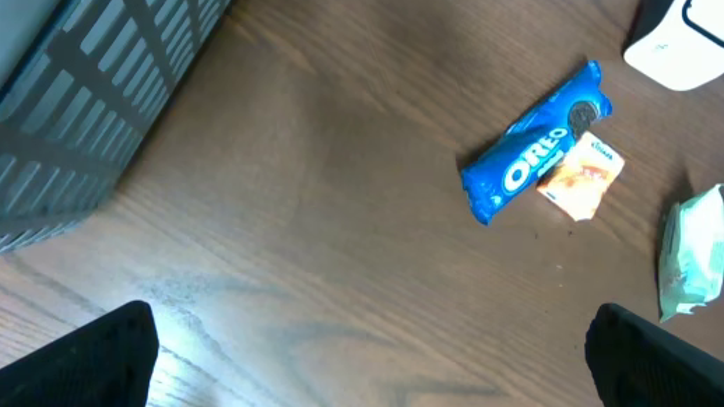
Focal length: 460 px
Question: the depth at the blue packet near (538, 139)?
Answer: Looks like 41.2 centimeters.

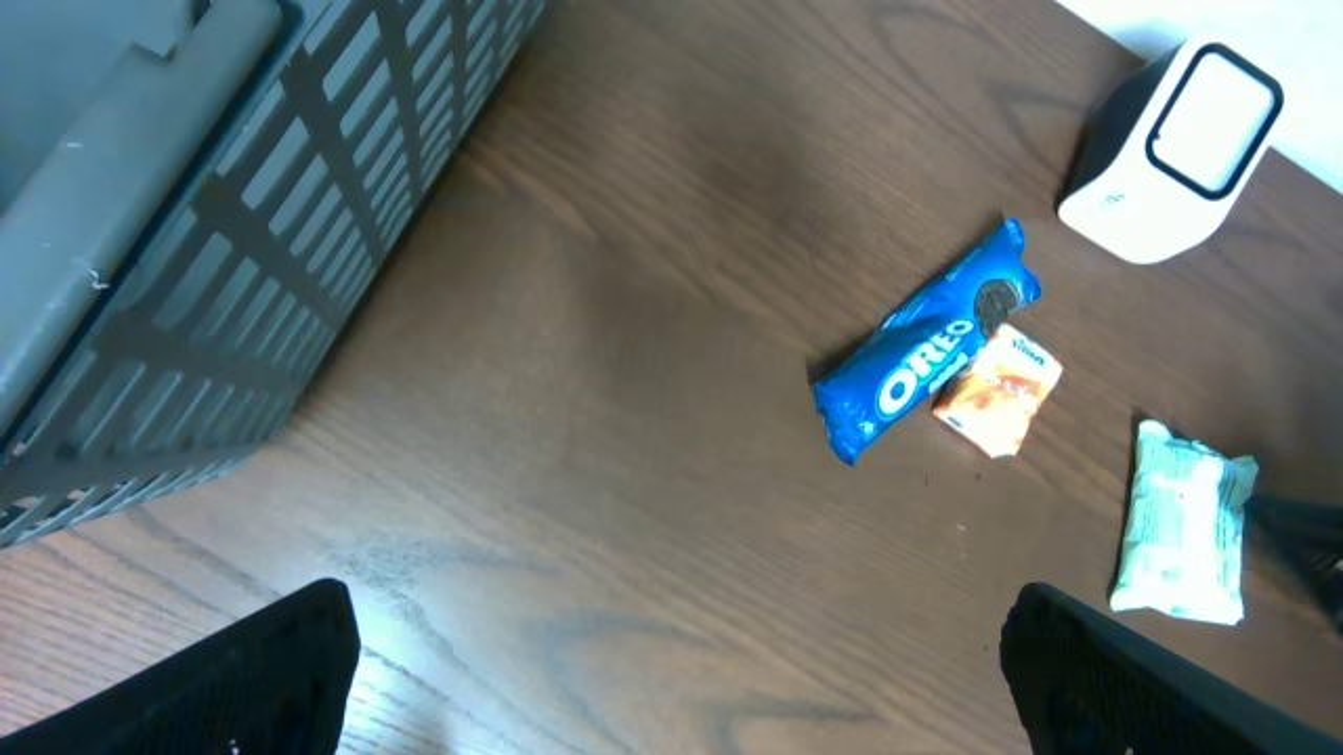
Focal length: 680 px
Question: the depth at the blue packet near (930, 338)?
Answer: Looks like 41.1 centimeters.

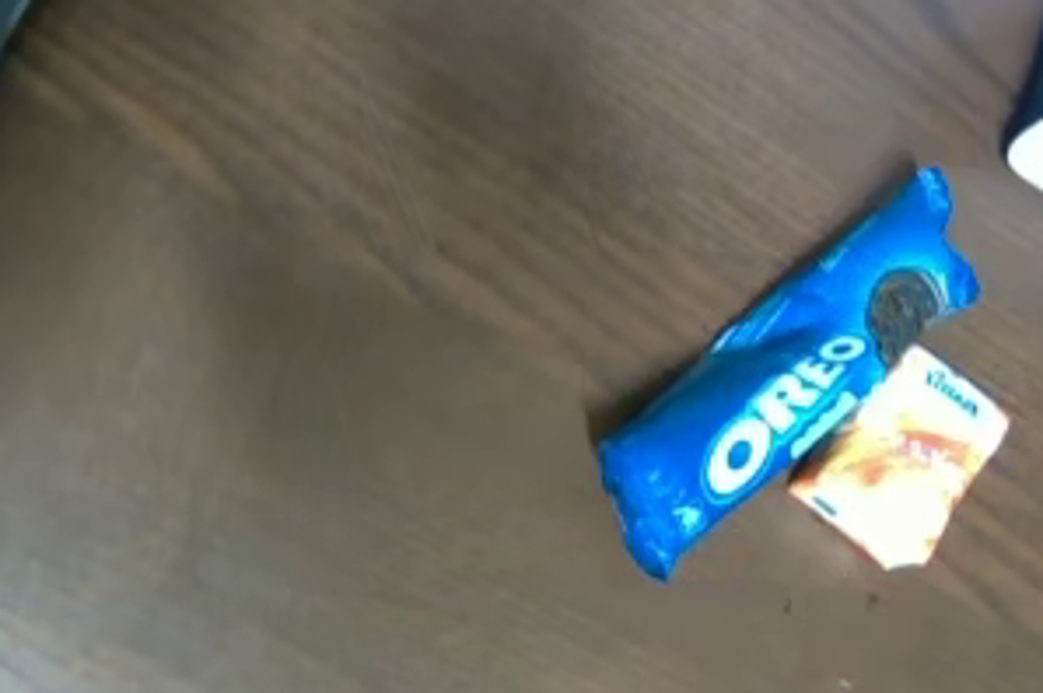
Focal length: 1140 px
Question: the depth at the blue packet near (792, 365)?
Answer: Looks like 41.1 centimeters.

